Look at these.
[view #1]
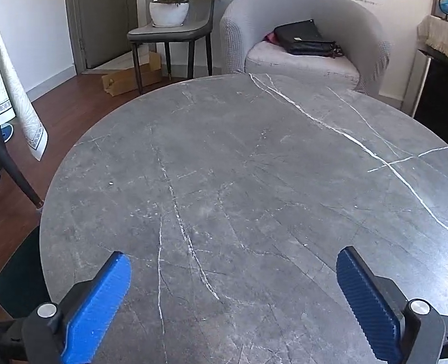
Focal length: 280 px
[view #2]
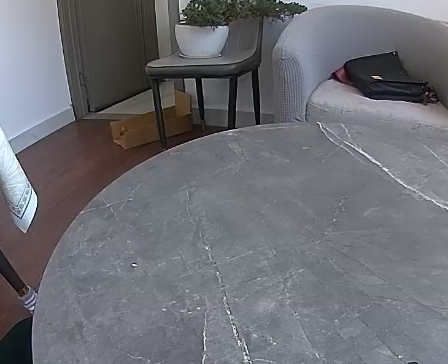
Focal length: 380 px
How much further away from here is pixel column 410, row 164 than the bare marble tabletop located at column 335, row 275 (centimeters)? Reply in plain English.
Subtracting the depth of the bare marble tabletop located at column 335, row 275 from that of pixel column 410, row 164 gives 14.4 cm.
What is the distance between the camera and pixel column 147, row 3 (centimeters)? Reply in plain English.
Seen from the camera, pixel column 147, row 3 lies at a depth of 267.4 cm.
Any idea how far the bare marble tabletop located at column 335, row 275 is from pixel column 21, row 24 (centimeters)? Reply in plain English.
Measured point to point, the bare marble tabletop located at column 335, row 275 and pixel column 21, row 24 are 231.5 cm apart.
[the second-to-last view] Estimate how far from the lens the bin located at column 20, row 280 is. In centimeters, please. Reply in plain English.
The bin located at column 20, row 280 has a depth from the camera of 44.0 cm.
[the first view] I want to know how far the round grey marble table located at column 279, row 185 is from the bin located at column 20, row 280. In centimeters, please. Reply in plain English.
Going straight from the round grey marble table located at column 279, row 185 to the bin located at column 20, row 280 covers 55.3 cm.
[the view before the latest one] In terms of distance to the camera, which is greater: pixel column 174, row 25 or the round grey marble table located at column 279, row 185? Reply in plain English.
Out of pixel column 174, row 25 and the round grey marble table located at column 279, row 185, the one further from the camera is pixel column 174, row 25.
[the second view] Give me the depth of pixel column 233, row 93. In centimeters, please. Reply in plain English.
The depth at pixel column 233, row 93 is 140.3 cm.
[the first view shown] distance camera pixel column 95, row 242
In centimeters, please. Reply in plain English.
Pixel column 95, row 242 appears at a camera distance of 18.8 cm.
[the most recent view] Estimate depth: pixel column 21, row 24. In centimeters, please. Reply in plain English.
The z-distance from the camera to pixel column 21, row 24 is 186.3 cm.
